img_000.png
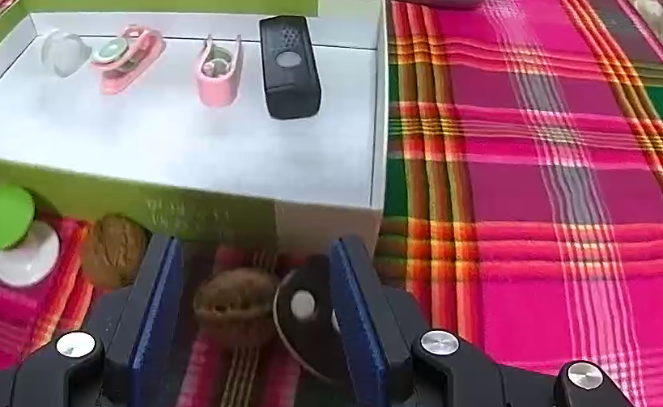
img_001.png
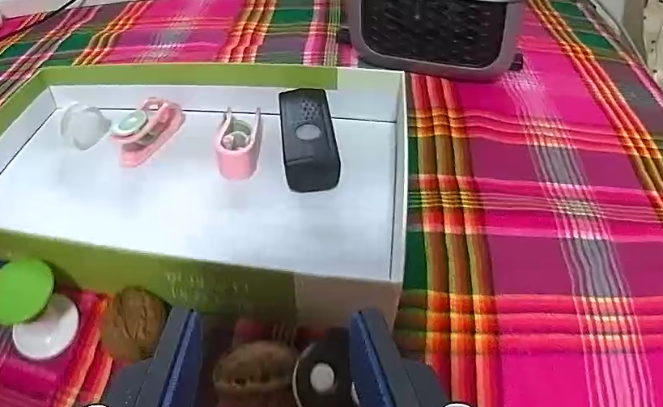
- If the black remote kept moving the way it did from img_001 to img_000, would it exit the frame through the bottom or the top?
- the top
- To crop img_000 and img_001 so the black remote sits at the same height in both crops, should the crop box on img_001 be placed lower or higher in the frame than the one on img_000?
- lower
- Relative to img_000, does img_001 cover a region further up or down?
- up
